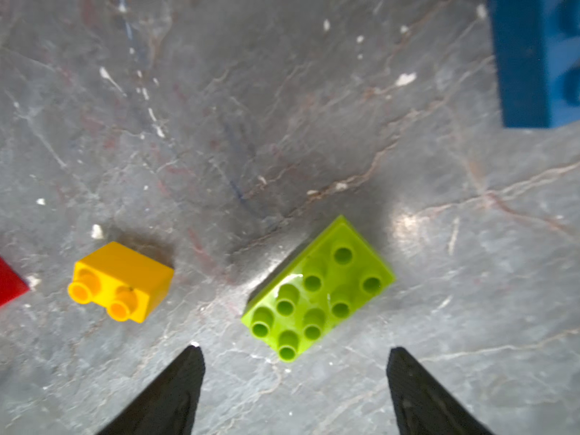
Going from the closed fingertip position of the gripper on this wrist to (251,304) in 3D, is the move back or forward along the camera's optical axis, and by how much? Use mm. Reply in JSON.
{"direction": "forward", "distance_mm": 18}

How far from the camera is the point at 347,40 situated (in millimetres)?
81

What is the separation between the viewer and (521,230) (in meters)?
0.093

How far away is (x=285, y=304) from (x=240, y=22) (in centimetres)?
10.0

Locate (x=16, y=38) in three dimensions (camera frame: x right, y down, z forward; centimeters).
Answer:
(-10.2, -6.3, 9.5)

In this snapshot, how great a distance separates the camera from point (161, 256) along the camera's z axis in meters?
0.118

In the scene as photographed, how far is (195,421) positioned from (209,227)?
0.212 feet

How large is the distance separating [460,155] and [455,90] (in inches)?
0.83

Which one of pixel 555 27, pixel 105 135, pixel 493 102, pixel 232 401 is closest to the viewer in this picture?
pixel 555 27

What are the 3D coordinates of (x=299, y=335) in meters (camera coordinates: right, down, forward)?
(0.005, 0.049, 0.108)

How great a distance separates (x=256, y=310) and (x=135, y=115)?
89 mm

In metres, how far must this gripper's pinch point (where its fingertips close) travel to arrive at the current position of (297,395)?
0.059

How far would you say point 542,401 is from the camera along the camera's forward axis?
117 millimetres

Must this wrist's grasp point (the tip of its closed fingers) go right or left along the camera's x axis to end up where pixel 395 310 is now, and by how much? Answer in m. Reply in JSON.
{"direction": "right", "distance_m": 0.045}

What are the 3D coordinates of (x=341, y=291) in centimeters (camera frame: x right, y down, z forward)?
(2.1, 2.8, 9.7)

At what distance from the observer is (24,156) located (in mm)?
111

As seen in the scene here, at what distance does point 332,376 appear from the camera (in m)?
0.129

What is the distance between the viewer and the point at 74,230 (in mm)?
120

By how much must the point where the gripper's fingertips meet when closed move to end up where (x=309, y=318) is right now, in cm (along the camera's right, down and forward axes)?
(0.4, -1.1, 0.8)

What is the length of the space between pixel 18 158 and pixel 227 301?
4.28 inches

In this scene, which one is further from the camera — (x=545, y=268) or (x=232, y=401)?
(x=232, y=401)

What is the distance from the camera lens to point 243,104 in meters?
0.092

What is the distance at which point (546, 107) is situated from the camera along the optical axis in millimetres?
65

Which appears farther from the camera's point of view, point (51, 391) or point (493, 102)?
point (51, 391)

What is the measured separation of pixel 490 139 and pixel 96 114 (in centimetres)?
15.1

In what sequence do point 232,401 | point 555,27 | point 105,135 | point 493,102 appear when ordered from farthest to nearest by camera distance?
point 232,401, point 105,135, point 493,102, point 555,27

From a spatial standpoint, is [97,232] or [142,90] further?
[97,232]
